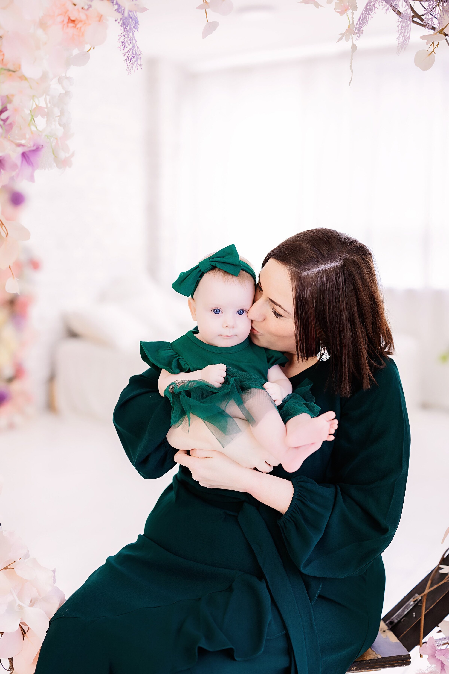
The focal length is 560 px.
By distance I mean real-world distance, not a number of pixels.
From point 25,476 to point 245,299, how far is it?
7.73 feet

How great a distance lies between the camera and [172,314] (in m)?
4.40

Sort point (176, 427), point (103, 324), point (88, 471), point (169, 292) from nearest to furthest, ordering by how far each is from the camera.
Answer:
point (176, 427) < point (88, 471) < point (103, 324) < point (169, 292)

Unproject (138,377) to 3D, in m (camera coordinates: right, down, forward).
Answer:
(-0.21, 0.10, 1.36)

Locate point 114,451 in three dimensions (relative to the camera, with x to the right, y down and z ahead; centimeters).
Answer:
(-69, 72, 353)

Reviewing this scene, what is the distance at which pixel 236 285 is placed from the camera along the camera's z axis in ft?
4.00

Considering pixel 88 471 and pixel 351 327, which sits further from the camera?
pixel 88 471

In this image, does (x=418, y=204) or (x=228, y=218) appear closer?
(x=418, y=204)

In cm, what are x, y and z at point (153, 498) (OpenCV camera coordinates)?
(-37, 84, 291)

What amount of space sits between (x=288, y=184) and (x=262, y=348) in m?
3.67

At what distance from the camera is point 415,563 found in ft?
7.79

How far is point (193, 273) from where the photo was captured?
1.25 m

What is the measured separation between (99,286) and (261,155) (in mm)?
1773

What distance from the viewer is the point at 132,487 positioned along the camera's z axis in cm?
302

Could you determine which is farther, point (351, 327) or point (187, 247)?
point (187, 247)

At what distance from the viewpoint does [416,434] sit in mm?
3766

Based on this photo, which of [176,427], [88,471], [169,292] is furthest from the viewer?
[169,292]

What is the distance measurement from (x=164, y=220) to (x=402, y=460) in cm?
440

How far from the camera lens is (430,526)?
265 cm

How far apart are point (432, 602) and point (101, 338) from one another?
122 inches

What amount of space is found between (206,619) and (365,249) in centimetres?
82

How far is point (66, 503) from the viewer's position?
280 cm

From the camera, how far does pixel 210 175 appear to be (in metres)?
5.09
